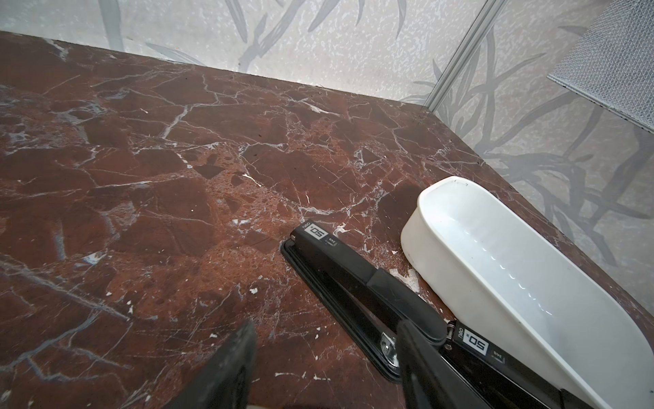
The point at (159, 41) or the point at (465, 87): which one is farther away from the camera? Use a full sentence.
Between the point at (159, 41) and the point at (465, 87), the greater distance from the camera belongs to the point at (465, 87).
What is the true 3D distance from the point at (376, 57) to the point at (313, 319), in millimeters? Roughly is fine. Use a full sentence.
From the point at (376, 57) to the point at (313, 319) it is 615 mm.
What's the straight distance from the point at (131, 176) over to the point at (465, 87), in millimeters? Roughly is fine. Use a full sentence.
The point at (131, 176) and the point at (465, 87) are 828 mm apart.
I'd like to know the distance between the point at (435, 218) and the point at (283, 105). I need it in millimeters. Roughly is fine. Use a full sentence.
The point at (435, 218) and the point at (283, 105) sit about 325 mm from each other.
